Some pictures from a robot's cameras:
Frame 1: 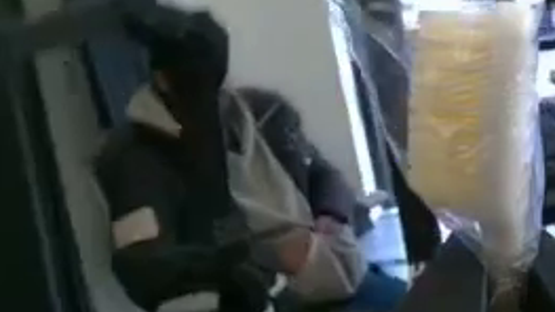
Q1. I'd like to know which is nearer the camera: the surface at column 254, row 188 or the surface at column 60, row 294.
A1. The surface at column 254, row 188

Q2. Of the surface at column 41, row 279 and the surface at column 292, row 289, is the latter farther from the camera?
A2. No

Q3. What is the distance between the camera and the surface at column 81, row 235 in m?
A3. 2.88 m

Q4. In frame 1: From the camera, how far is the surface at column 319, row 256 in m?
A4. 1.53 m

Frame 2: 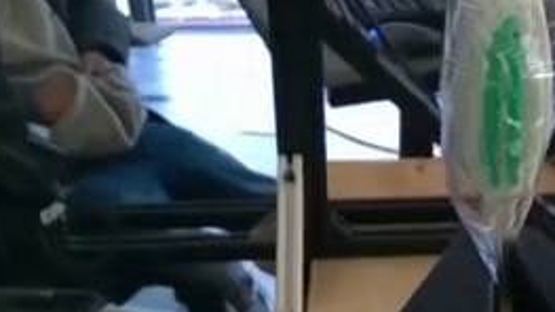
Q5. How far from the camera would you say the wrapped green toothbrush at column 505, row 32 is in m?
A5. 0.09 m

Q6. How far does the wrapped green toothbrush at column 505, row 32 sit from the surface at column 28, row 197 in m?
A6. 0.60 m

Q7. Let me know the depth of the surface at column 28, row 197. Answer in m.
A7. 0.64 m

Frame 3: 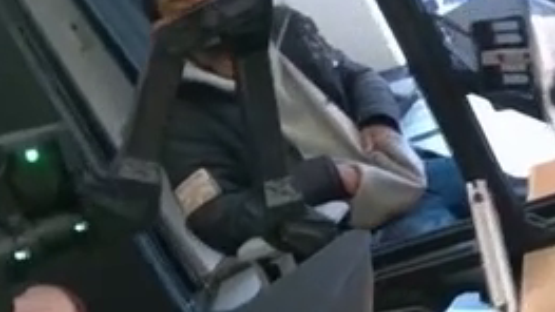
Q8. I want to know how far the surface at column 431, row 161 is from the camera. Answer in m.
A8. 1.58 m

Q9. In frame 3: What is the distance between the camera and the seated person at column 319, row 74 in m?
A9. 1.66 m

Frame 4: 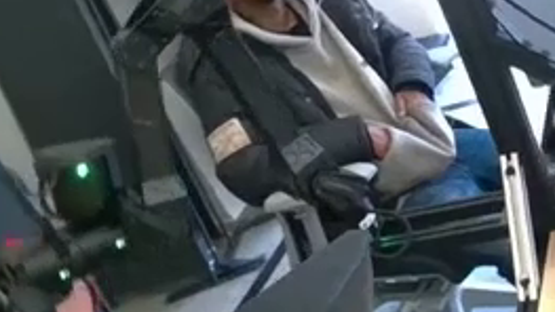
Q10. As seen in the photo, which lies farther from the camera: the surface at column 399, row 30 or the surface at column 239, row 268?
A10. The surface at column 239, row 268

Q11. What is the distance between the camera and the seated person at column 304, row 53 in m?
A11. 1.55 m

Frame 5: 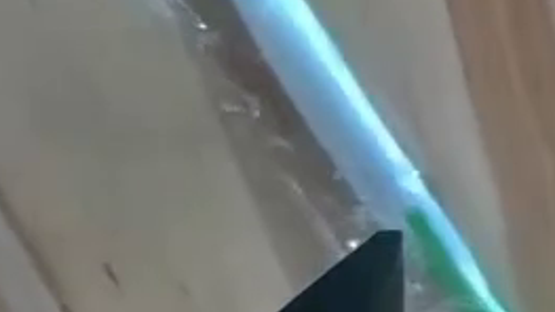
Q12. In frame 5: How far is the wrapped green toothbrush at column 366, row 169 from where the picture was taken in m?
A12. 0.12 m

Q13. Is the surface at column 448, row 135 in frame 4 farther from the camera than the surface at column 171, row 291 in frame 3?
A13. No

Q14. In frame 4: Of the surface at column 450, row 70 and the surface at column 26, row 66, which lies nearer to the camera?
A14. The surface at column 450, row 70

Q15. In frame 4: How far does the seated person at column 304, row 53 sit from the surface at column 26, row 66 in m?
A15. 1.61 m

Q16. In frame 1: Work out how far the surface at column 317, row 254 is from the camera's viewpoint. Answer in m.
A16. 1.53 m

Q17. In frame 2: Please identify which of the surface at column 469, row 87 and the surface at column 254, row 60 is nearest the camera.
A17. The surface at column 469, row 87

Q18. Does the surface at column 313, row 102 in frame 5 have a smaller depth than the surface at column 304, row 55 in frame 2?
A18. Yes

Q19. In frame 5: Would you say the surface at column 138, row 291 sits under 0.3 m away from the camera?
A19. Yes

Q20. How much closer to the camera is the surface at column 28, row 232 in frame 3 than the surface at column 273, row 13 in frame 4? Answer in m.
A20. 1.08 m

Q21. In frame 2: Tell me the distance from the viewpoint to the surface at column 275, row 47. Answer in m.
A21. 0.54 m

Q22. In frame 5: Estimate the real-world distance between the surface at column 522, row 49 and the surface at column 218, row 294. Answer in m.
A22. 0.08 m

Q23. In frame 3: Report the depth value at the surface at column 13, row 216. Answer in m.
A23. 0.52 m

